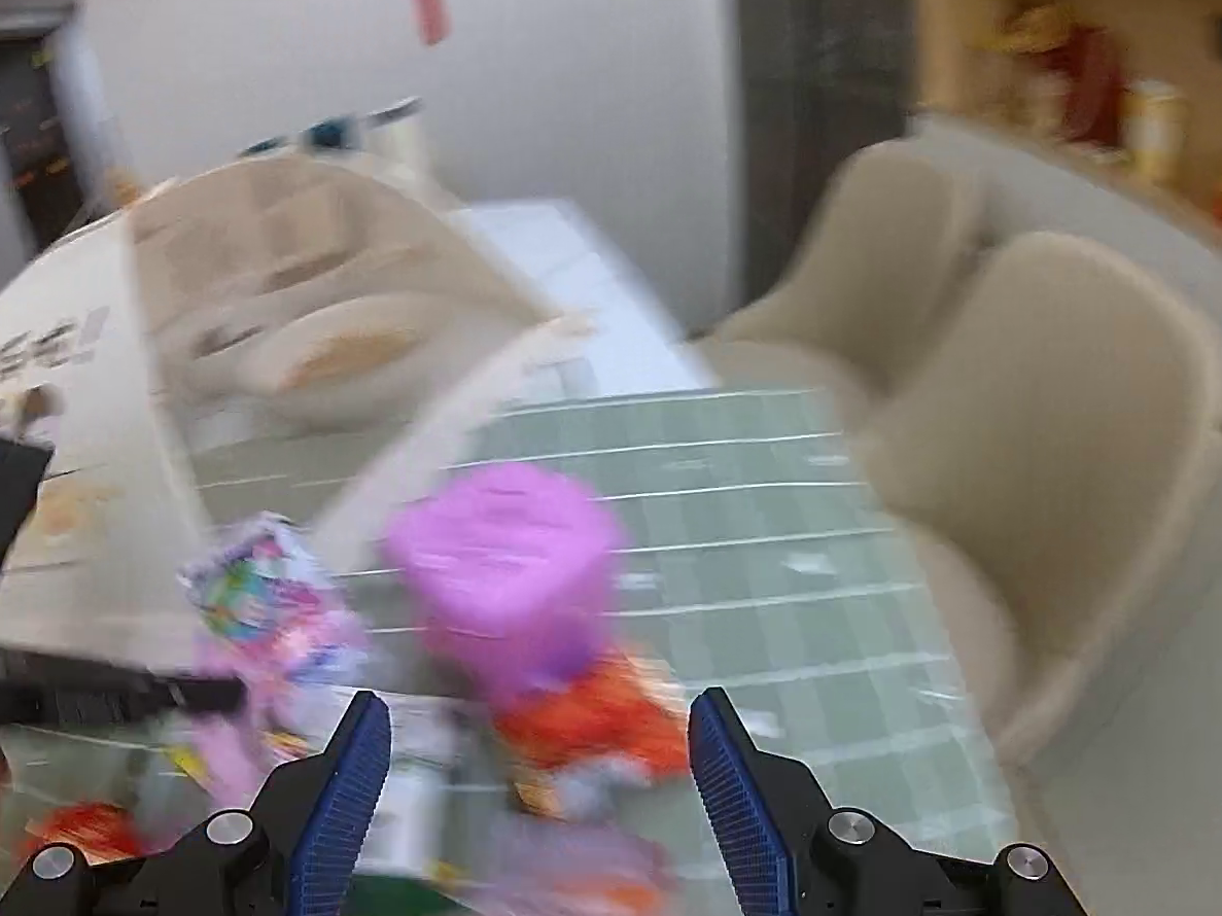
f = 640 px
gripper opening for the pink box located at x=505, y=561 = 85 millimetres
the pink box located at x=505, y=561 depth from viewpoint = 242 millimetres
